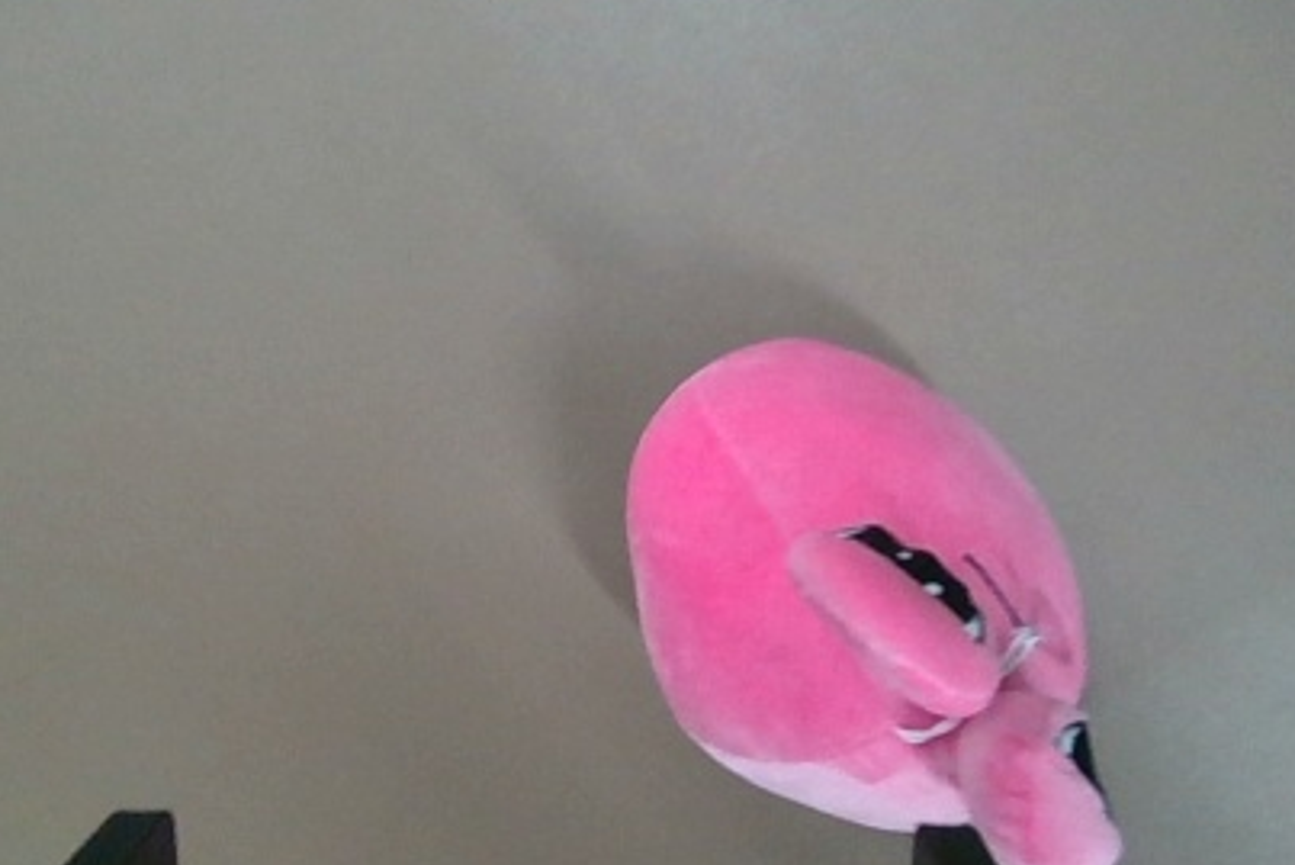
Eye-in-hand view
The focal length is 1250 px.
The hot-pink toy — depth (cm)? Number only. 32.6
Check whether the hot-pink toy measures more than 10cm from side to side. yes
